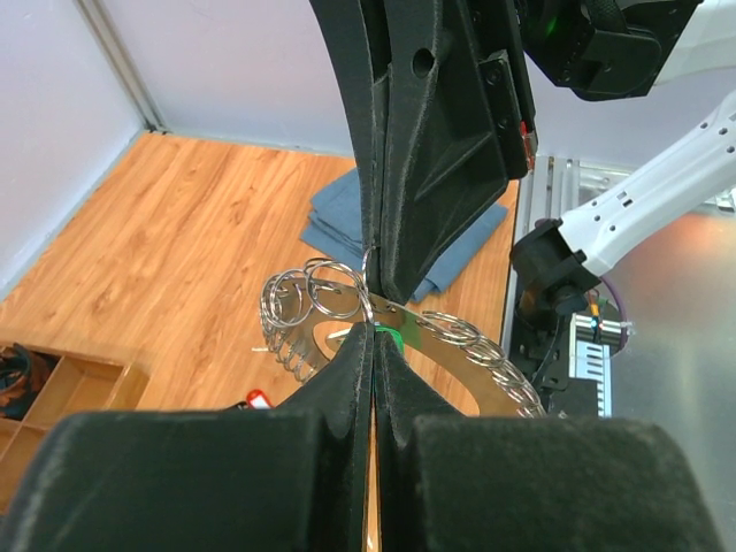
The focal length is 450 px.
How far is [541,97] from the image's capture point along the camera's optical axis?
0.682 meters

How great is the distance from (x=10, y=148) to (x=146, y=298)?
1.002ft

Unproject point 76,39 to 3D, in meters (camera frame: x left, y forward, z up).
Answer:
(0.488, 0.725, 0.393)

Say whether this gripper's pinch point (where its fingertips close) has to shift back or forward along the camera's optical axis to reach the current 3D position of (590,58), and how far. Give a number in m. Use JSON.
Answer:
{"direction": "forward", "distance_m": 0.085}

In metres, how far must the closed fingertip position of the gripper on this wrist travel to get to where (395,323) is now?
0.013

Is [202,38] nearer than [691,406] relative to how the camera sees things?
No

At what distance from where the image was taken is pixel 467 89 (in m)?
0.170

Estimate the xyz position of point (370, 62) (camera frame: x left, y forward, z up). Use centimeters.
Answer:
(0.2, 16.0, 7.8)

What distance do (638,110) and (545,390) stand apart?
0.449 m

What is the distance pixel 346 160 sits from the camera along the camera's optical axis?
78.0 centimetres

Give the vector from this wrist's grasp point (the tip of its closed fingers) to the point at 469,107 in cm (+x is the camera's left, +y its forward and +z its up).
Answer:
(-3.7, 2.5, 8.6)

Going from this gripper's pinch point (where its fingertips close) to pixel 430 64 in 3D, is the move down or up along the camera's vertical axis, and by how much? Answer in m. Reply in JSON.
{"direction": "up", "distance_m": 0.092}

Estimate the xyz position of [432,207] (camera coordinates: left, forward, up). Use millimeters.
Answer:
(-22, 169, 27)

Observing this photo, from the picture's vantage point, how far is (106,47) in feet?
2.533

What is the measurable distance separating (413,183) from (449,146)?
0.033m

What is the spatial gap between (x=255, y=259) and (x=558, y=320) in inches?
16.68

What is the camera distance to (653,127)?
2.215 feet

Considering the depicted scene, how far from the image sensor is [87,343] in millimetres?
601

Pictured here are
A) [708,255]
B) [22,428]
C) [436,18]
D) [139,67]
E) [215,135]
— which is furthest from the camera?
[215,135]

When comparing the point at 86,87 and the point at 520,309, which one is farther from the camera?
the point at 86,87

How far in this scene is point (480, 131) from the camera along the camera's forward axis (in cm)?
17.9

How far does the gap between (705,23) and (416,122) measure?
22.0 cm

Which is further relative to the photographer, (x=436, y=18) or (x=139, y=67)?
(x=139, y=67)

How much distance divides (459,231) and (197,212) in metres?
0.648

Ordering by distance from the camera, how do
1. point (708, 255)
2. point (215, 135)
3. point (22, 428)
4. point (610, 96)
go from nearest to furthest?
point (610, 96)
point (22, 428)
point (708, 255)
point (215, 135)

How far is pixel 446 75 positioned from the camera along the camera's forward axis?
16.9cm

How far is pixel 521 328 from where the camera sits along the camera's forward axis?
56.5 cm
